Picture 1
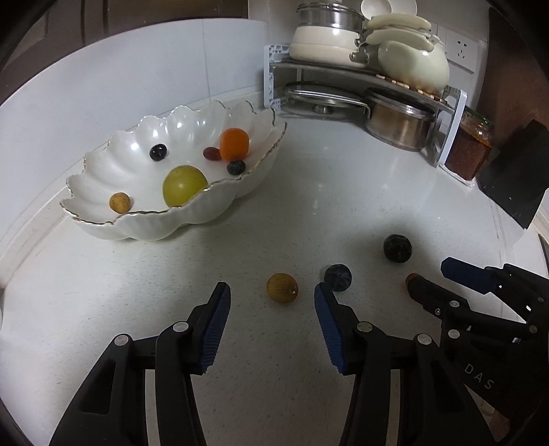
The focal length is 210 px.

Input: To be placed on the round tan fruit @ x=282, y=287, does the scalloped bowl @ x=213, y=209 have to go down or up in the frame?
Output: down
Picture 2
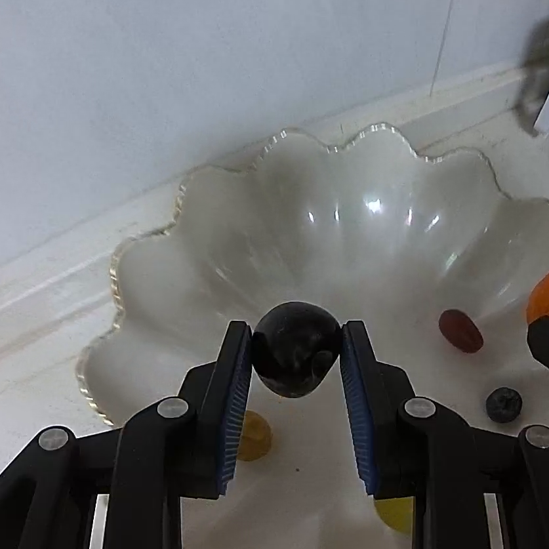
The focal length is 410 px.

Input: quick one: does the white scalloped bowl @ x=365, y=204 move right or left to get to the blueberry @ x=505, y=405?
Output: right
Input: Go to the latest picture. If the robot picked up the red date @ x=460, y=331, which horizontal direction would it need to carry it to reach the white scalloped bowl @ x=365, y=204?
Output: left
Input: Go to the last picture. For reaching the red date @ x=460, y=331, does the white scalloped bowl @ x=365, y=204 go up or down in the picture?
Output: down
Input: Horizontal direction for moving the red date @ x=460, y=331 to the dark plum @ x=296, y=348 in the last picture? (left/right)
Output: left
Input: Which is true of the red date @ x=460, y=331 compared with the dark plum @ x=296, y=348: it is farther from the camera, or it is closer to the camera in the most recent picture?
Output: farther
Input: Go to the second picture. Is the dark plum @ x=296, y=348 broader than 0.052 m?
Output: no
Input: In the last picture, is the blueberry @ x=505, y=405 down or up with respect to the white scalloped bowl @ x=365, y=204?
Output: down
